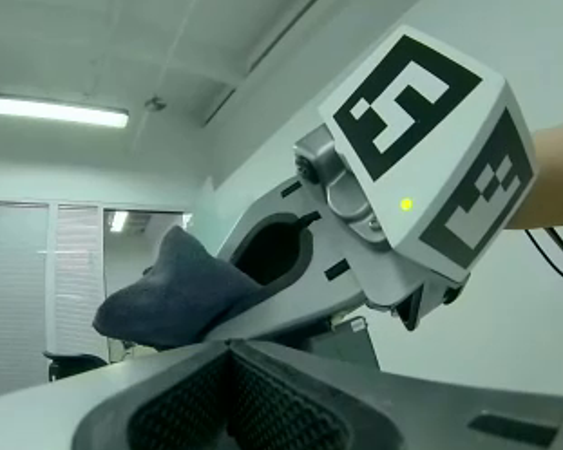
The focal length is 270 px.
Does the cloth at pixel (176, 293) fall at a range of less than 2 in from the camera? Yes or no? no
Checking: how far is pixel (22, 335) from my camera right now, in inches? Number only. 60.0
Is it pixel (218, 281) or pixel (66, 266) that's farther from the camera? pixel (66, 266)
